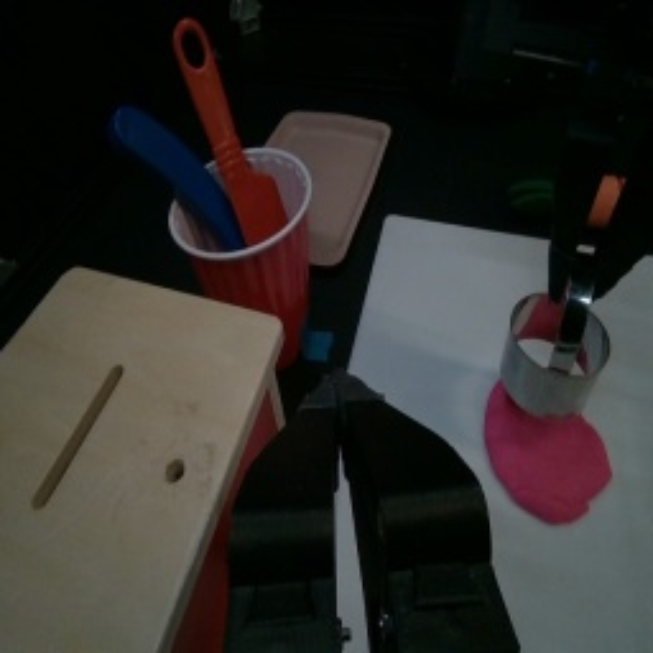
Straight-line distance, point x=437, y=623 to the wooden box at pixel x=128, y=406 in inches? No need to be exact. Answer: Straight line: 6 inches.
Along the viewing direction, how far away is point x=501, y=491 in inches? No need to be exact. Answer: Point x=501, y=491 sits about 10 inches away.
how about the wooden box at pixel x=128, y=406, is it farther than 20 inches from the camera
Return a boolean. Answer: False
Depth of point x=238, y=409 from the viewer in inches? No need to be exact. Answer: Its depth is about 7 inches.
